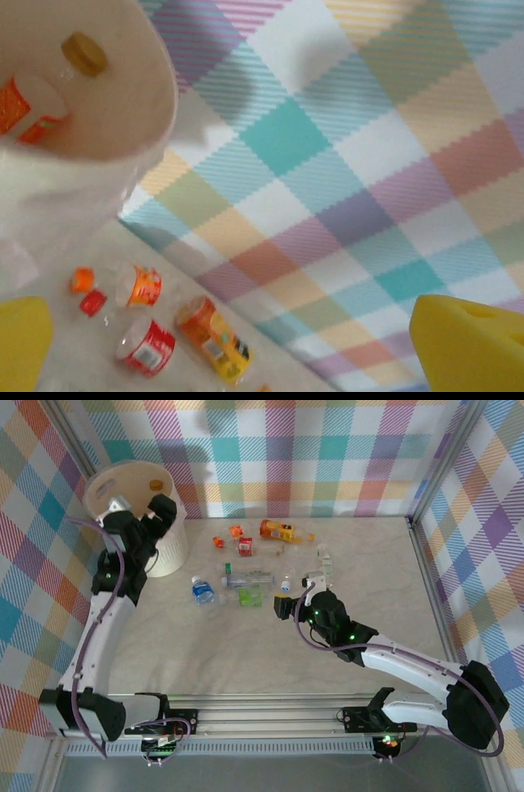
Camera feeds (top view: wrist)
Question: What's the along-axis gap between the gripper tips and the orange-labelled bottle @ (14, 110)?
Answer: 26.0 cm

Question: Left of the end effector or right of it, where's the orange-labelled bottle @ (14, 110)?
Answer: Left

